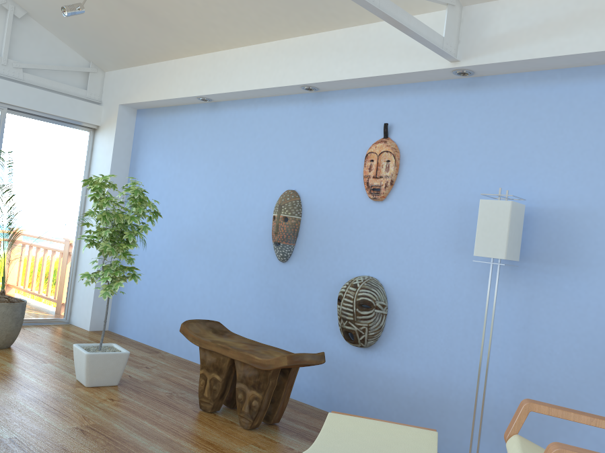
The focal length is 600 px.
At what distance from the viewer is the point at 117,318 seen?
5.81 m

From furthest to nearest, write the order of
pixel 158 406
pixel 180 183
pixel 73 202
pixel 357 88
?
pixel 73 202 → pixel 180 183 → pixel 357 88 → pixel 158 406

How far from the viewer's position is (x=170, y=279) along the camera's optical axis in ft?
17.4

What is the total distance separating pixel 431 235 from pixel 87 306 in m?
3.70

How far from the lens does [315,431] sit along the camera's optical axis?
3545 millimetres

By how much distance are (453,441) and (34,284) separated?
4.23 metres

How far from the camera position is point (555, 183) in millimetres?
3121

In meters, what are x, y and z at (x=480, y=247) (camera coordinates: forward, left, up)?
(3.10, -0.93, -0.11)

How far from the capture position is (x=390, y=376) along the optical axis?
3688 millimetres

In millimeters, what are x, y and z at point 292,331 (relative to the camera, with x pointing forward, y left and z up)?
(4270, 72, -752)

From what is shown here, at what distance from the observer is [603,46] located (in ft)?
9.30

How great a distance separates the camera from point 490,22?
3.25m

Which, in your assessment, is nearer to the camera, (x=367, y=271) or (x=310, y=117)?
(x=367, y=271)

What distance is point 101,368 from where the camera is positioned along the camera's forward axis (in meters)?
3.92

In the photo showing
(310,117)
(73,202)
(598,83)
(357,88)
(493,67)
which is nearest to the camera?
(598,83)

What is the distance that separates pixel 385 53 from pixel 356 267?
138 cm

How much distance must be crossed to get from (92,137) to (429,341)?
13.6 ft

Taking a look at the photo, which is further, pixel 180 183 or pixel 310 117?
pixel 180 183

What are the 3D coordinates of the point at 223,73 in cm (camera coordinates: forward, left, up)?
(476, 63, 122)

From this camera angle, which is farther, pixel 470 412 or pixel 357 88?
pixel 357 88

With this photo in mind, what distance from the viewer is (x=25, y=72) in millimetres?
5475

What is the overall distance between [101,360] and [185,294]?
4.28 feet

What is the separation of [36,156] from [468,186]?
13.6ft
